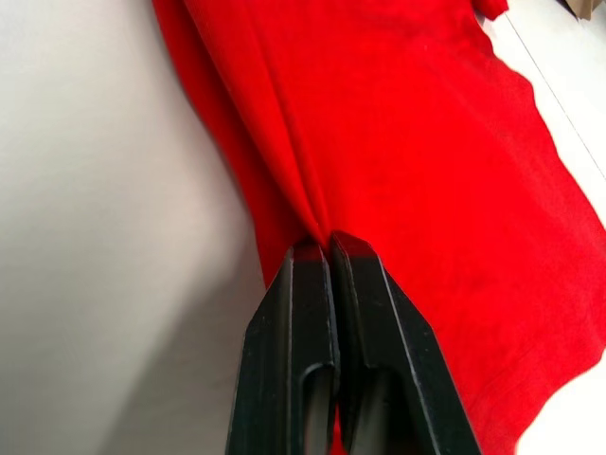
Depth to the spot at x=475, y=338, please.
Around 12 centimeters.
Depth to the spot at x=63, y=422, please.
Around 7 centimeters.
Depth to the spot at x=379, y=23, please.
Around 17 centimeters.
Depth to the spot at x=128, y=76, please.
Around 11 centimeters.
Depth to the spot at x=65, y=142, please.
Around 9 centimeters.
Depth to the spot at x=248, y=248, please.
Around 10 centimeters.
